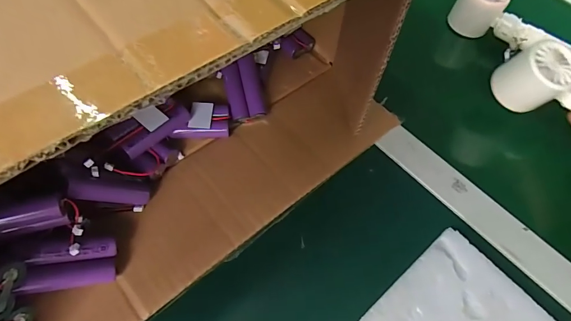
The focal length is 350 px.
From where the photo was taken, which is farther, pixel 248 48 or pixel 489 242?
pixel 489 242

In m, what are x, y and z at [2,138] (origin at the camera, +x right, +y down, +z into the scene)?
(-0.081, -0.006, 0.101)

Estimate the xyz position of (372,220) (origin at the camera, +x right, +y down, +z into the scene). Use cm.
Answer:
(7.9, 5.5, 32.1)

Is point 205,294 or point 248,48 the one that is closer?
point 248,48

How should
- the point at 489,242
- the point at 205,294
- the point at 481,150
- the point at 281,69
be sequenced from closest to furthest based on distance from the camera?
the point at 205,294
the point at 489,242
the point at 281,69
the point at 481,150

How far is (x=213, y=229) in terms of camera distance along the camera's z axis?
298 millimetres

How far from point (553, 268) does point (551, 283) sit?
0.049 feet

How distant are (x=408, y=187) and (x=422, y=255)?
0.230 feet

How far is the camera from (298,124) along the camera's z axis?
36.3cm

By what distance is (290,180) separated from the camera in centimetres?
33.2

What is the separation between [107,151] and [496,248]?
1.142 ft

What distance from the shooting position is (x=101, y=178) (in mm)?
274

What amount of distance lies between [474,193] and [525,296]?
9.9 centimetres

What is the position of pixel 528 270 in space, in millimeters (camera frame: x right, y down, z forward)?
(214, 97, 310)

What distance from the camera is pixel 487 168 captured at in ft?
1.479

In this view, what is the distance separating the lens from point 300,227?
31.3 centimetres

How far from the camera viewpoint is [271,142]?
1.150 feet

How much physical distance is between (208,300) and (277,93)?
22.2 centimetres

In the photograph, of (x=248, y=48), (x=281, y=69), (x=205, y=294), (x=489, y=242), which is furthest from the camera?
(x=281, y=69)

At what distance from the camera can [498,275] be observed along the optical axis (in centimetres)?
29.0

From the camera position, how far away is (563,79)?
0.336 metres

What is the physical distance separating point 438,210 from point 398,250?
0.060m

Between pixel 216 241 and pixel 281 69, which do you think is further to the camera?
pixel 281 69
